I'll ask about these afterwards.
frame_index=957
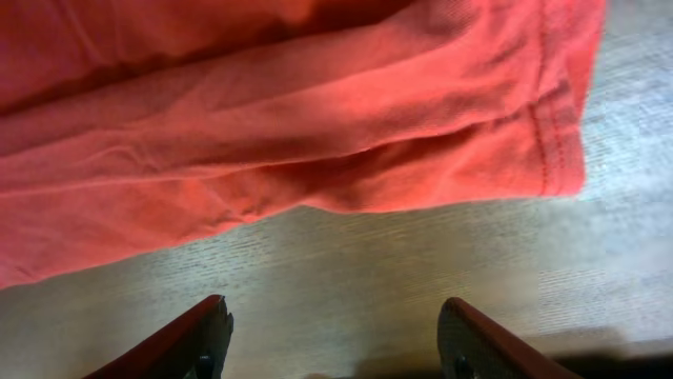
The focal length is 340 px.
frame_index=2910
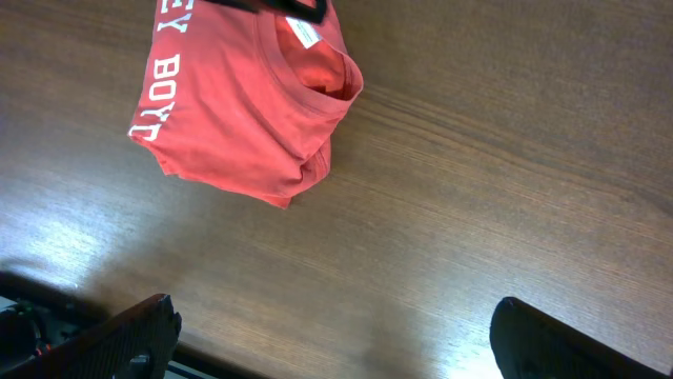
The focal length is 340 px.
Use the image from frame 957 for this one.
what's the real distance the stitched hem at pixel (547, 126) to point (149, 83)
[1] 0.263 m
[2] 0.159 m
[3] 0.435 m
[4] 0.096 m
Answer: 2
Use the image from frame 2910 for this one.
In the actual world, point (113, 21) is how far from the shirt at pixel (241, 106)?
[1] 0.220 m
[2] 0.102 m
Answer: 1
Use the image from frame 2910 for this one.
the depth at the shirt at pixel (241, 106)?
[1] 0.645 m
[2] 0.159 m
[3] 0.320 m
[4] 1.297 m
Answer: 3
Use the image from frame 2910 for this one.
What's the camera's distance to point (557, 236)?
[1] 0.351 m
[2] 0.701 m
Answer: 1
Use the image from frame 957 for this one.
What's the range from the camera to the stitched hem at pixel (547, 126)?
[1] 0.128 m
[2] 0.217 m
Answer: 1
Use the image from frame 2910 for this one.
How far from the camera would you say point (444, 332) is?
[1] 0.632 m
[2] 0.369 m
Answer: 2
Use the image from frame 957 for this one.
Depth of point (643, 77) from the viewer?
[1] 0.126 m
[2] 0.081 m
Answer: 1
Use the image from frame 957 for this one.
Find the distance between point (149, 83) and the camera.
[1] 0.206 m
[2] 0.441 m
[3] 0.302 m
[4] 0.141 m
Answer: 4
